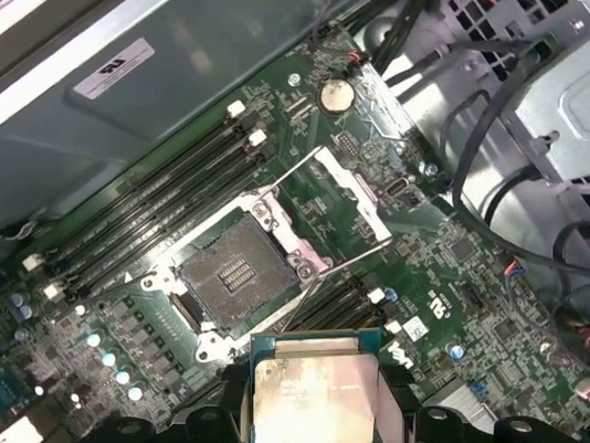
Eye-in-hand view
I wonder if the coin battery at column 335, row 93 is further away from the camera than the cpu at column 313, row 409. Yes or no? yes
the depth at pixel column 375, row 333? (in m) The depth is 0.154 m.
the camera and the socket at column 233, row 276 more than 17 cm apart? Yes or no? yes
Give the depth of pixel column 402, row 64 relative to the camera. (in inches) Pixel column 402, row 64 sits about 11.3 in away.
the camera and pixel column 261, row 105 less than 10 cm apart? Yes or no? no
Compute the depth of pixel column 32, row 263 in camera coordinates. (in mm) It's 249 mm away.
